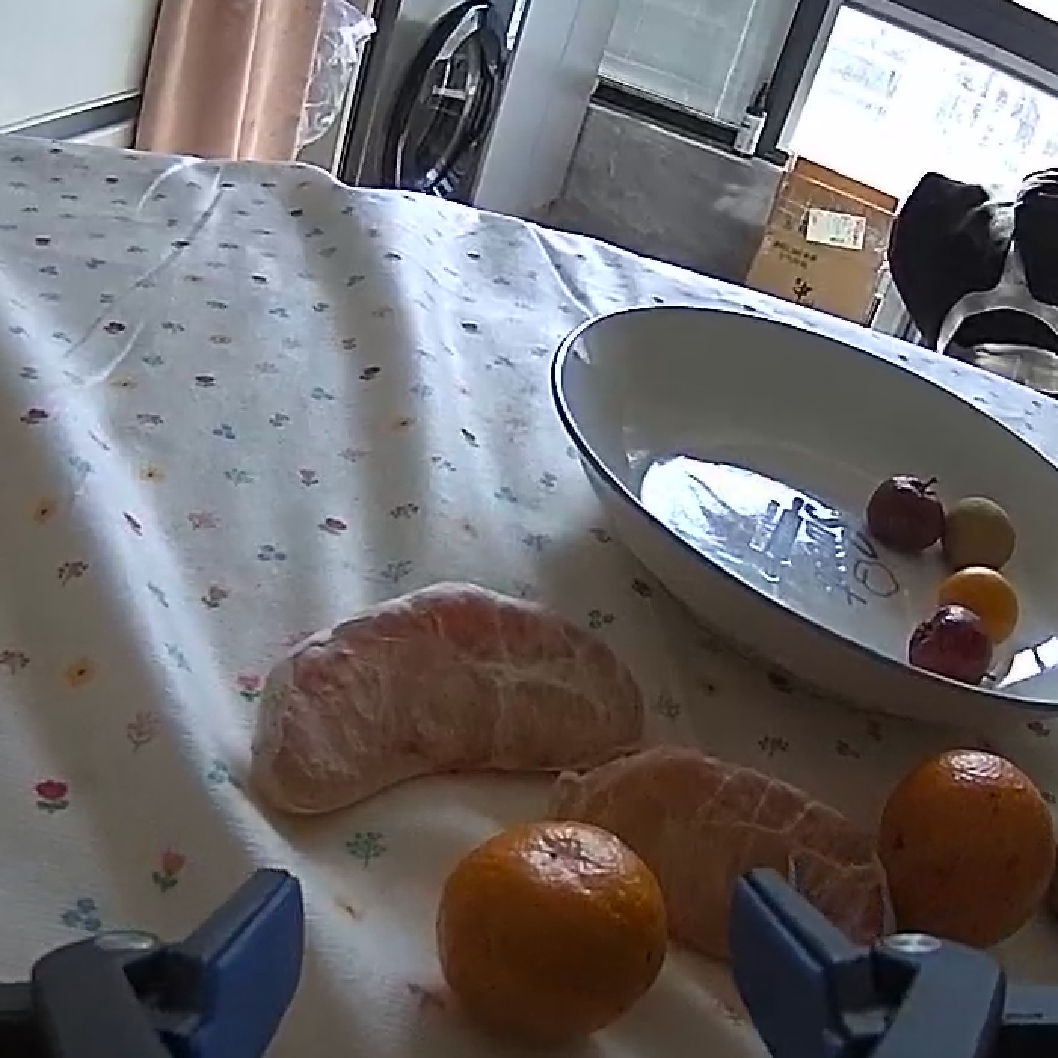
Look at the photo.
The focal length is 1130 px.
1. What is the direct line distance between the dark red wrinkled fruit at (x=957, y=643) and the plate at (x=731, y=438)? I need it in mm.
I get 120mm.
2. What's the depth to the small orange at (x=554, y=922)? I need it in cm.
Looks like 18cm.
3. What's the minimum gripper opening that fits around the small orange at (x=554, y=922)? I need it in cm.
roughly 4cm
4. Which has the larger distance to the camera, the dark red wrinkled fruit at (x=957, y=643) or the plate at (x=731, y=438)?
The plate, it's more distant.
